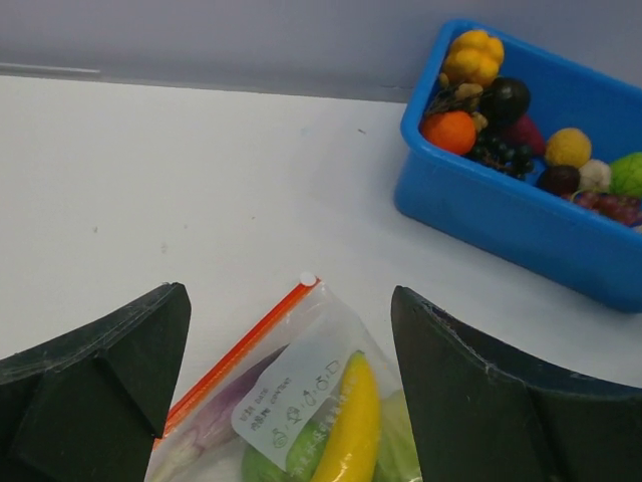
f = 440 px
[request] Need depth of the yellow banana at pixel [347, 462] from the camera. Answer in cm.
[reply] 28.1 centimeters.
[request] how far sideways is the yellow banana at pixel [347, 462] from the tool tip
Answer in cm.
[reply] Right by 3.5 centimeters.
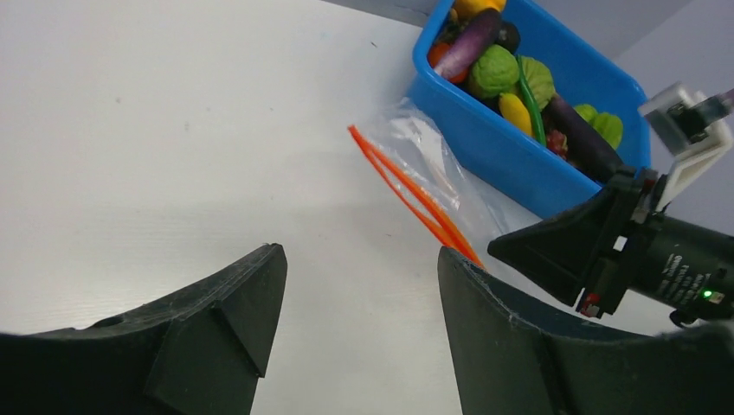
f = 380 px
[request] Need depth of the blue bin at pixel [498, 153] from the camera. Answer in cm.
[reply] 50.4 centimeters.
[request] how far sideways is the blue bin at pixel [498, 153] from the tool tip
Answer in cm.
[reply] Right by 17.1 centimeters.
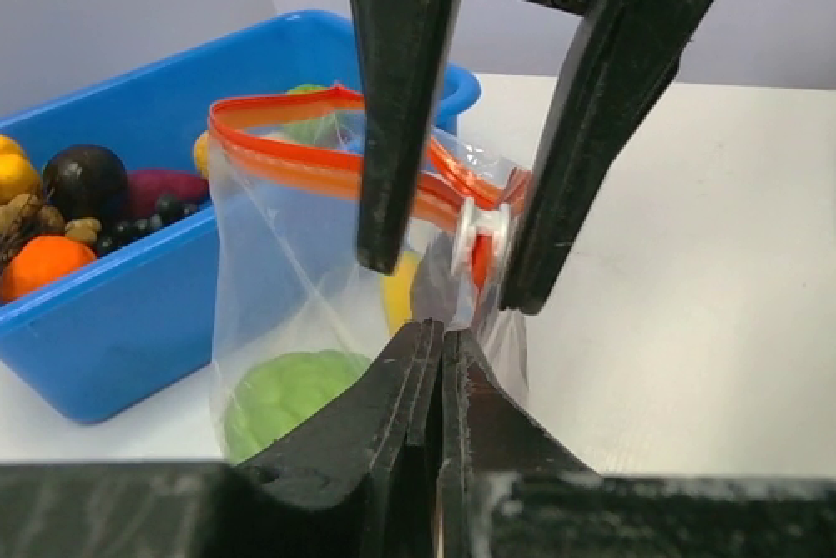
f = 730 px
[request] Need depth of the blue bin at pixel [100, 338] from the camera. Answer in cm.
[reply] 44.7 centimeters.
[request] how far sideways is the blue bin at pixel [100, 338] from the tool tip
Answer in cm.
[reply] Left by 22.4 centimeters.
